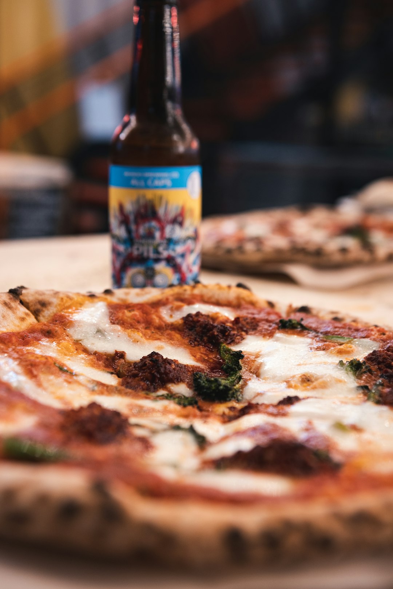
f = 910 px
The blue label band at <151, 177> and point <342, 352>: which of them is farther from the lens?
blue label band at <151, 177>
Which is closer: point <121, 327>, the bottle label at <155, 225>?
point <121, 327>
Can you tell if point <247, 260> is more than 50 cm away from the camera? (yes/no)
yes
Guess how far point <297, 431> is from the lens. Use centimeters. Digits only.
43.1
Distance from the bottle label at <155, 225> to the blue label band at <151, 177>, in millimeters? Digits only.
33
